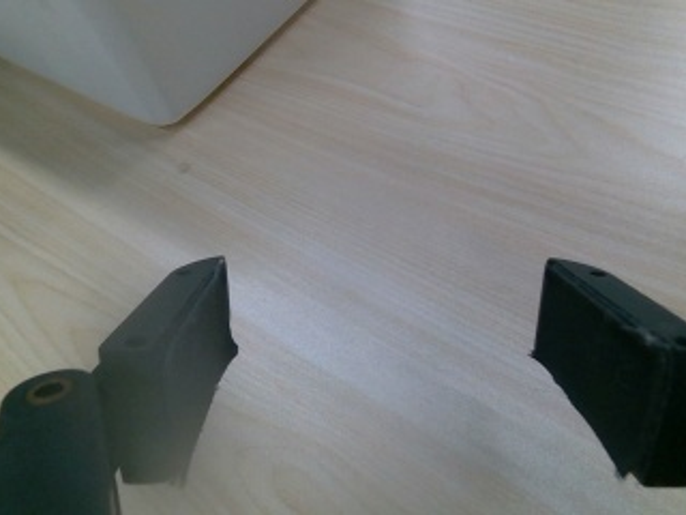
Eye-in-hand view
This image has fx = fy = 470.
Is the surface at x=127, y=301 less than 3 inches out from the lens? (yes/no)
no
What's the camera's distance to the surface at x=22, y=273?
around 7.3 inches
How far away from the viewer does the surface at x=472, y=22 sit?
around 9.2 inches
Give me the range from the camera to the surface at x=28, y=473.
around 2.0 inches
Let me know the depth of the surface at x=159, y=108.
around 7.9 inches
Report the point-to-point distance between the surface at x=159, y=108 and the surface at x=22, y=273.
around 3.5 inches
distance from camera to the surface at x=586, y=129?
around 7.6 inches
